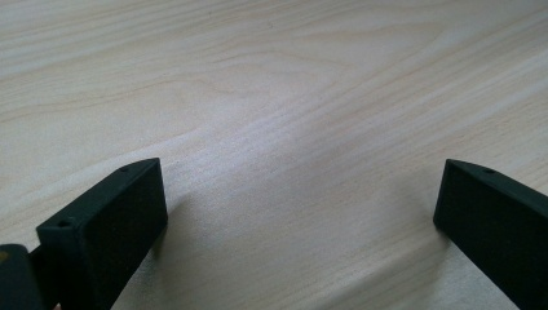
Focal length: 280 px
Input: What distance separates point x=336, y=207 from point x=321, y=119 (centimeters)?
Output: Around 5.1 centimeters
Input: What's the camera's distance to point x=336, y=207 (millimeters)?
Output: Around 136 millimeters
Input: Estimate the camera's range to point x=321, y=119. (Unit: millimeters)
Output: Around 159 millimeters
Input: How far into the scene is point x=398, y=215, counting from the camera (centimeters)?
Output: Around 13.4 centimeters
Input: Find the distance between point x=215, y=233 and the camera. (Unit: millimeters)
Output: Around 130 millimeters
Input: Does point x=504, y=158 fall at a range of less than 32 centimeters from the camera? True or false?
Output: True
